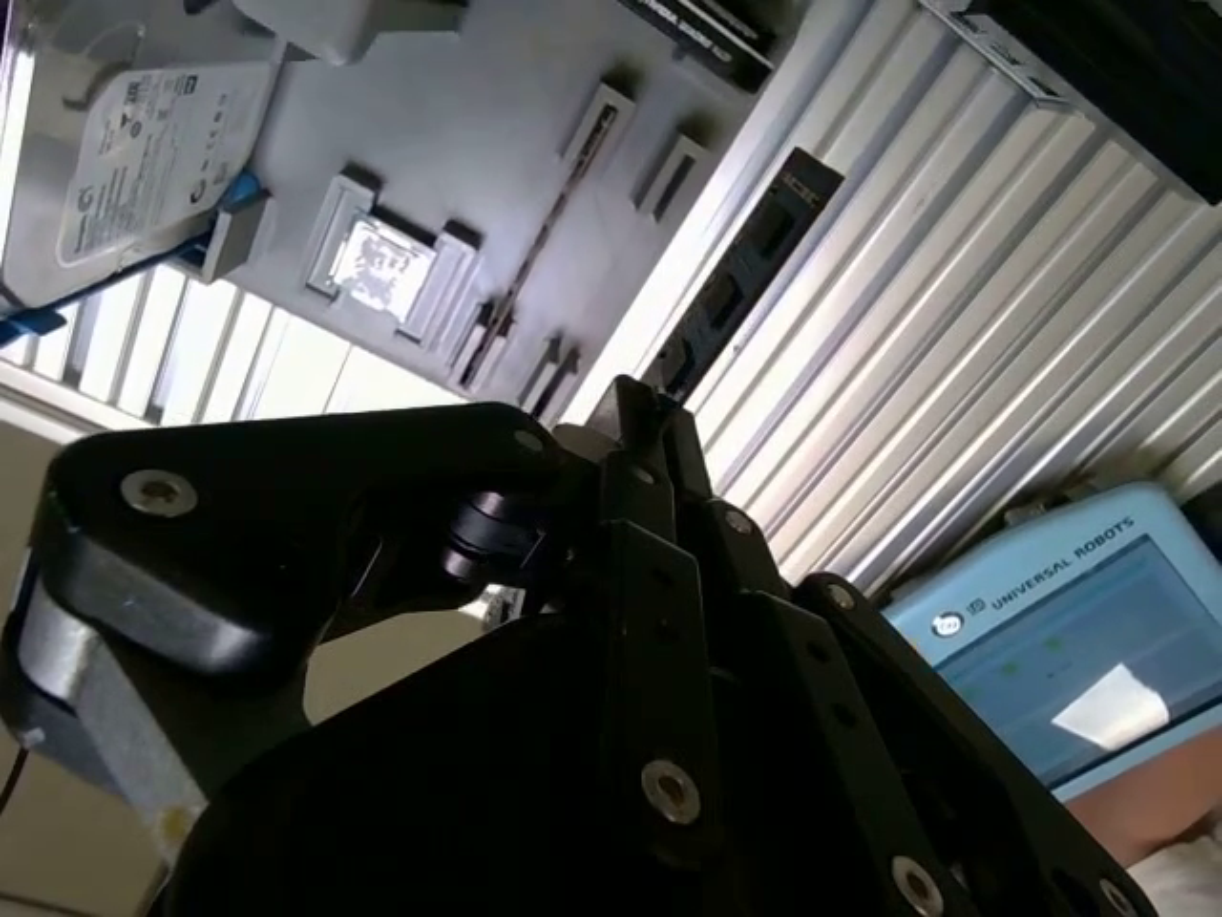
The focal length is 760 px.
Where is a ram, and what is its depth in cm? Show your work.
Location: (755, 258)
Opposite edges: (667, 391), (818, 163)
Apparent size = √((818 − 667)² + (391 − 163)²) = 273 px
True size ≈ 5.1 cm
Distance = focal length × true size ÷ apparent size = 760 × 5.1 ÷ 273 = 14.2 cm
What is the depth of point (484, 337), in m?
0.333
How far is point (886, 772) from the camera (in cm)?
7.5
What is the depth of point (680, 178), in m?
0.301
